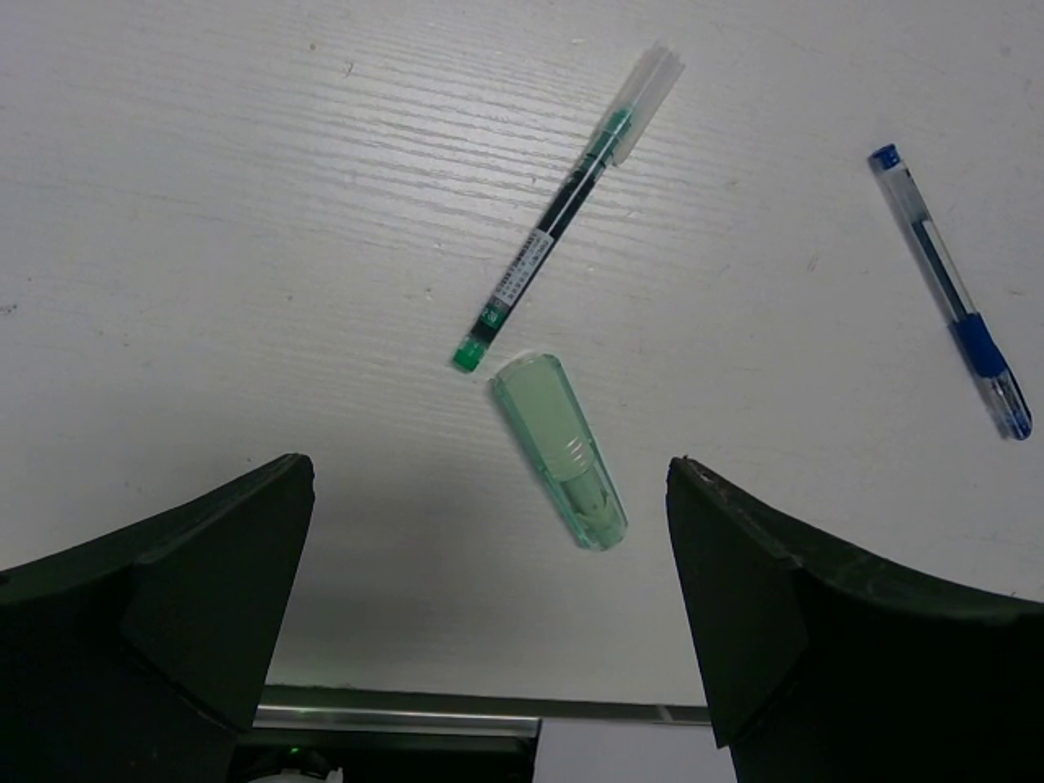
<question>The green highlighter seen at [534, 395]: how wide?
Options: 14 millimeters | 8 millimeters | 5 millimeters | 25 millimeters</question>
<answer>25 millimeters</answer>
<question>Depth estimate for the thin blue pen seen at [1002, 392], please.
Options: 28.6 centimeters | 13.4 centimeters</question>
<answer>28.6 centimeters</answer>
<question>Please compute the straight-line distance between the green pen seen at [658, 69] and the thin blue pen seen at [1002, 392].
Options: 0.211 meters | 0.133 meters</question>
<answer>0.211 meters</answer>
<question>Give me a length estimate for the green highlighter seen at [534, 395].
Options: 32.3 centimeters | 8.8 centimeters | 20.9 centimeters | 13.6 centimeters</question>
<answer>8.8 centimeters</answer>
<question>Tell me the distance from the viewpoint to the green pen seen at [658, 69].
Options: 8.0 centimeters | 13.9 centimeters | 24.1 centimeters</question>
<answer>24.1 centimeters</answer>
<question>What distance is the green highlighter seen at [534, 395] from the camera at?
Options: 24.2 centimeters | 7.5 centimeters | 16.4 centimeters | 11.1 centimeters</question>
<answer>24.2 centimeters</answer>
